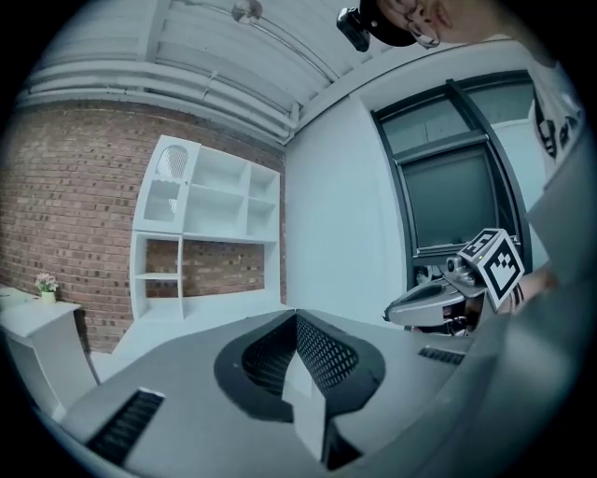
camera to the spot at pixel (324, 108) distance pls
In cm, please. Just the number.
126.0

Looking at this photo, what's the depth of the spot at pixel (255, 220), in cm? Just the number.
129.6

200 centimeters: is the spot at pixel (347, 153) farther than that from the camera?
No

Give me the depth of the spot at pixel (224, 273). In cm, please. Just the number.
111.9

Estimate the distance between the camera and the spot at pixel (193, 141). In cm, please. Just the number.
99.4

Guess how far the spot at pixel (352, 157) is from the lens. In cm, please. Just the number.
106.3

